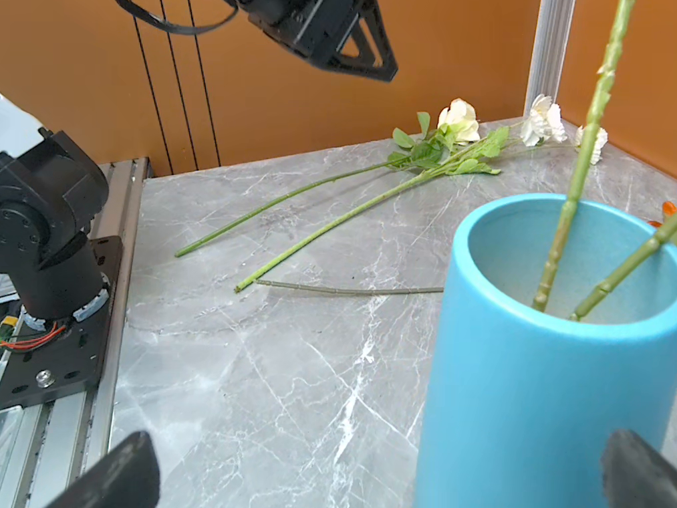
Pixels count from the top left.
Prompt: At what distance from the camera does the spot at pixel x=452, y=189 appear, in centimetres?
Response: roughly 59.4 centimetres

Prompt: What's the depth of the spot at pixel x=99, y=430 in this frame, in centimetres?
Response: roughly 36.2 centimetres

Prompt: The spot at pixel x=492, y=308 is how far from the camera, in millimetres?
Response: roughly 124 millimetres

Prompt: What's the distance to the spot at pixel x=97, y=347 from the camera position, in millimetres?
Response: roughly 412 millimetres

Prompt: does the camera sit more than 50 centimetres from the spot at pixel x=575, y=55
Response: yes

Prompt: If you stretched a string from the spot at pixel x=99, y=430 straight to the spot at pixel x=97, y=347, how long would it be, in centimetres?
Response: roughly 7.4 centimetres

